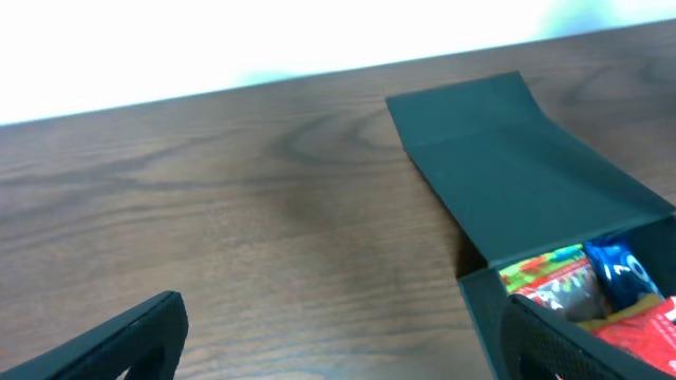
**Question:** How far away is the red packet near (641, 334) from the hand's fingertips in centimetres? Just the number.
**Answer:** 31.4

**Question:** On which side, left or right, of the fingers is the blue packet near (625, 281)?
**Answer:** right

**Question:** After a 40 cm push forward along its pointing axis, is the end effector still shy of the blue packet near (625, 281)?
**Answer:** no

